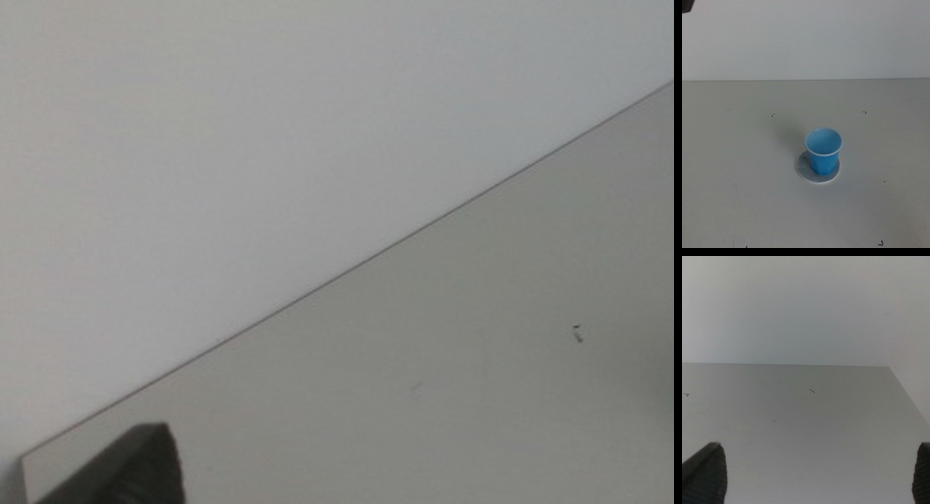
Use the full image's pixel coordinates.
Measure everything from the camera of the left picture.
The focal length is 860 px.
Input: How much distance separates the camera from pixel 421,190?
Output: Around 61.5 cm
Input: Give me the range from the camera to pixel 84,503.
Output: Around 9.6 cm
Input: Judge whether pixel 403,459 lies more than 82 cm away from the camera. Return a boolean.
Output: False
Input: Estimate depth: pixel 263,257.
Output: Around 59.9 cm
